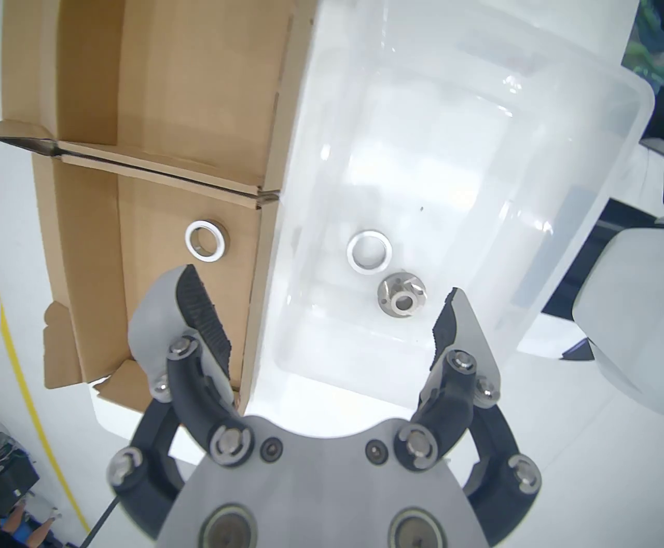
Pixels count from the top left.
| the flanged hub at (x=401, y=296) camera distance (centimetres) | 27.4 |
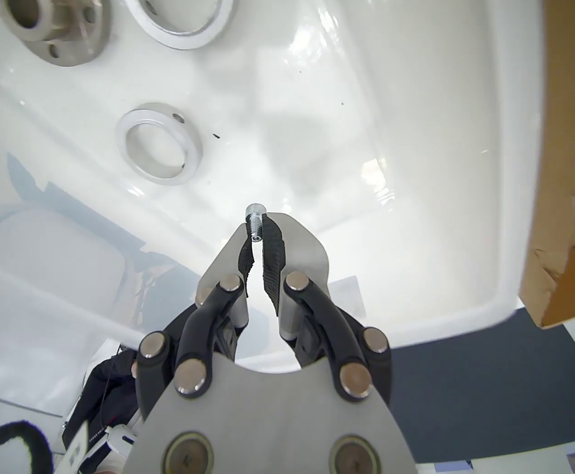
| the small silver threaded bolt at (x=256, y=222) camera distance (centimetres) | 12.6 |
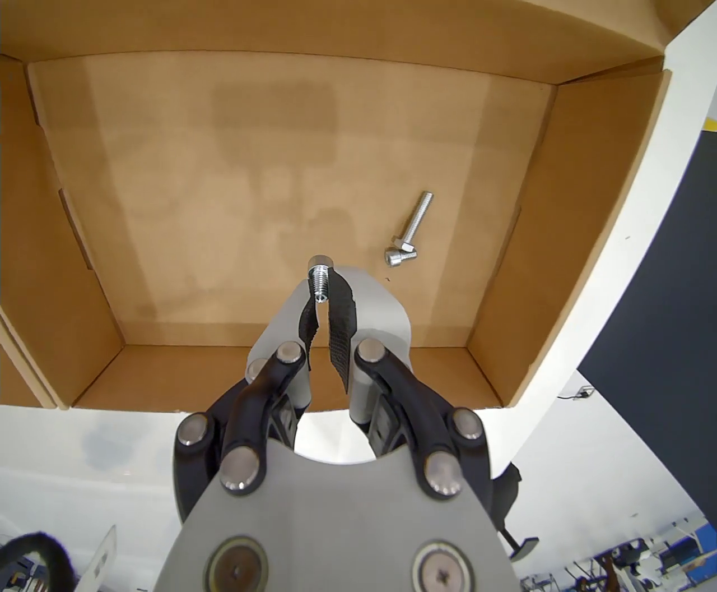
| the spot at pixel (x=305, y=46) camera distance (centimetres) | 12.8 |
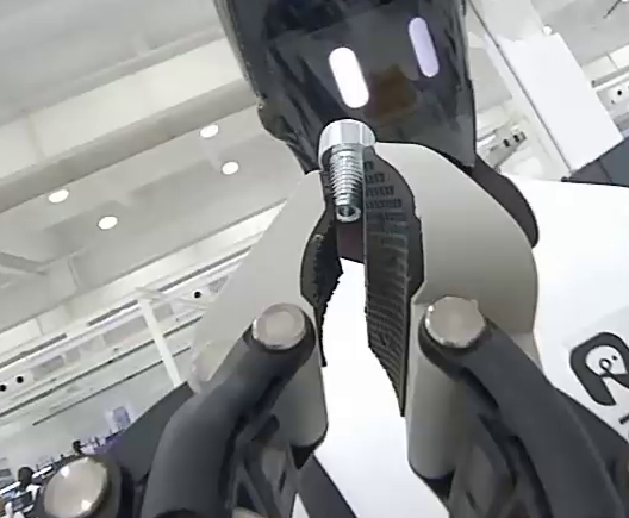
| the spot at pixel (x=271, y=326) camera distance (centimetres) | 9.1 |
